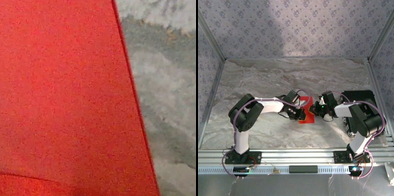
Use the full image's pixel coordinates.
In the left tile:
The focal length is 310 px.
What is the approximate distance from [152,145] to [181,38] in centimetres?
2.4

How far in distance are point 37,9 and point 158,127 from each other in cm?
4.3

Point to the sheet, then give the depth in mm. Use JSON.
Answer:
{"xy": [37, 51], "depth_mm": 85}

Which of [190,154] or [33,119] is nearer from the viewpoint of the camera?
[190,154]

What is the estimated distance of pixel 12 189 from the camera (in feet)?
0.39

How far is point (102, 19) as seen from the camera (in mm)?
66

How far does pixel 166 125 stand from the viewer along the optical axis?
63mm

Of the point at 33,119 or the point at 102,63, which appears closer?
the point at 102,63

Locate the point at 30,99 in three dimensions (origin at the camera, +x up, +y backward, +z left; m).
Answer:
(0.000, -0.094, 0.021)

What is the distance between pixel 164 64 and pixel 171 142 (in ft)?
0.05

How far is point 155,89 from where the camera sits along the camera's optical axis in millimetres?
62

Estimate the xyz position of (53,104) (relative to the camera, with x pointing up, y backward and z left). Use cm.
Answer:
(-0.2, -8.7, 1.3)

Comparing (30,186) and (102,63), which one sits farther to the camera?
(30,186)

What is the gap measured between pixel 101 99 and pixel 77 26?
18 mm

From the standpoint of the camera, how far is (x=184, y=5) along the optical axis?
0.05 metres

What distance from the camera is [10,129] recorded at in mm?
109

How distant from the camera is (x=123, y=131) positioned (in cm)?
7.1

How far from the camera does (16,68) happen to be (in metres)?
0.09
